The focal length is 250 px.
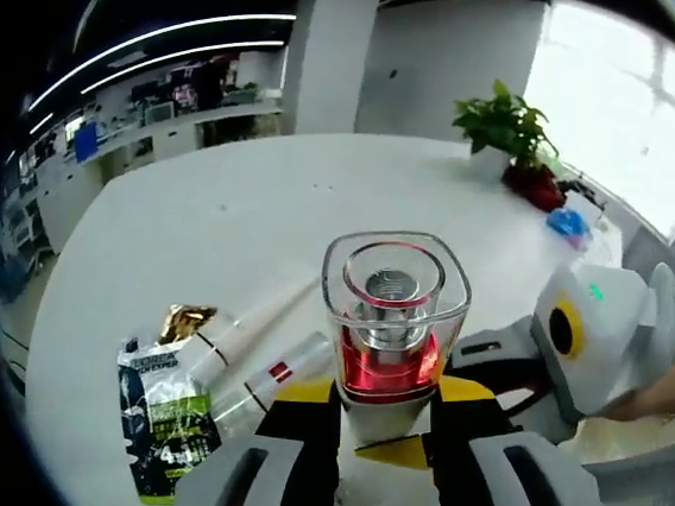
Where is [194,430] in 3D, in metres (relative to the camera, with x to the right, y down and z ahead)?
(-0.129, 0.141, 0.146)

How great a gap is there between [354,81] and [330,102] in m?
0.363

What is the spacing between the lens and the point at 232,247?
1.130ft

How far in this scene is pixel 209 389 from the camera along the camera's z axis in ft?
0.596

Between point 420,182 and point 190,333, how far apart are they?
23.55 inches

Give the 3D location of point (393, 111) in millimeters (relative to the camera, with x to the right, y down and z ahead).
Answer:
(620, -1754, 2682)

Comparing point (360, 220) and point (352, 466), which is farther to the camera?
point (360, 220)

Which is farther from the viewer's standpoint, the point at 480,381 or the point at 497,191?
the point at 497,191

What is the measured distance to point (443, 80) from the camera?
1.986 meters

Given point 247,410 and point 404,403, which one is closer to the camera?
point 404,403

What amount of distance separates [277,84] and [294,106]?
3.135 metres

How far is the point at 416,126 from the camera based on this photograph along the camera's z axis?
2.524 metres

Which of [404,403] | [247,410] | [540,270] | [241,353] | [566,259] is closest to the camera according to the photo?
[404,403]

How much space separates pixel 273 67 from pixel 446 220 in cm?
579.0

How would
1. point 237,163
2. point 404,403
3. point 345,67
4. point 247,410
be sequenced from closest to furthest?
1. point 404,403
2. point 247,410
3. point 237,163
4. point 345,67

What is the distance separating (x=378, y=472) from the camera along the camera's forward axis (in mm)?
135

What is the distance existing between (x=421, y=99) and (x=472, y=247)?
104.44 inches

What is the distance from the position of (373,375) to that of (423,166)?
789mm

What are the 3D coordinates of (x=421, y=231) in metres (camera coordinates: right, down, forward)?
(0.142, -0.039, 0.414)

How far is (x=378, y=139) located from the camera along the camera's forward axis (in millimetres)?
1025

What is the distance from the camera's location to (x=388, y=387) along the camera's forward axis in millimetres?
78

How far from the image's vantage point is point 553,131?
50.59 inches

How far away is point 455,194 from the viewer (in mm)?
585
